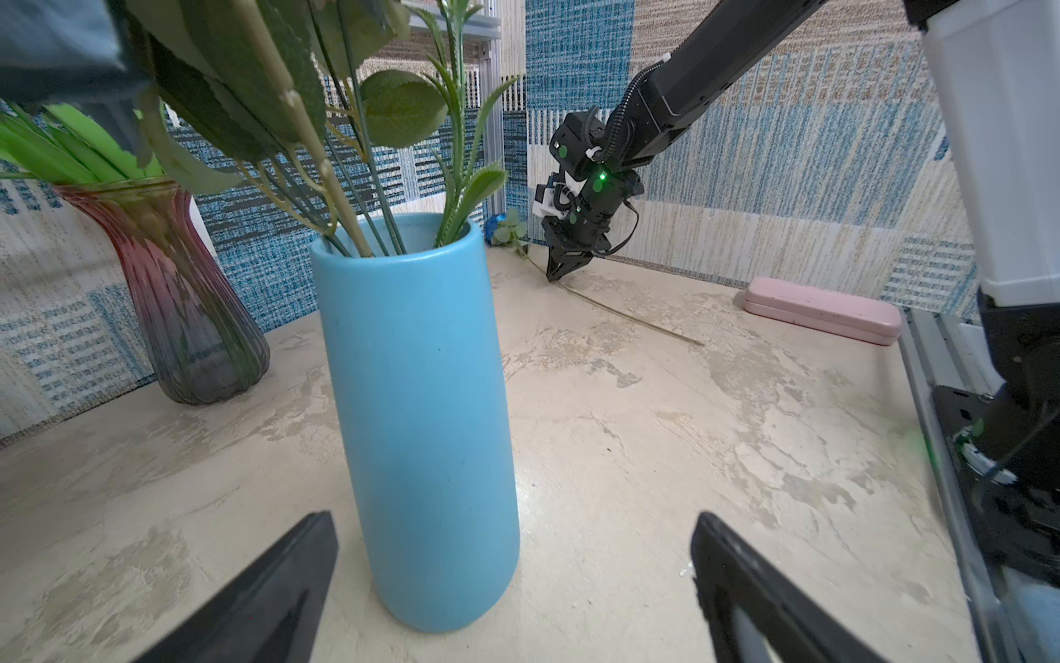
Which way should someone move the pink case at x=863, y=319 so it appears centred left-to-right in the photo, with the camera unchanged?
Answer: left
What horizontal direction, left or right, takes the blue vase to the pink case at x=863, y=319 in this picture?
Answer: right
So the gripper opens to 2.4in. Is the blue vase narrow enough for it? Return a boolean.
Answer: False
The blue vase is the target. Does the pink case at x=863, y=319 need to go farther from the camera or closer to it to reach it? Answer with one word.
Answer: closer
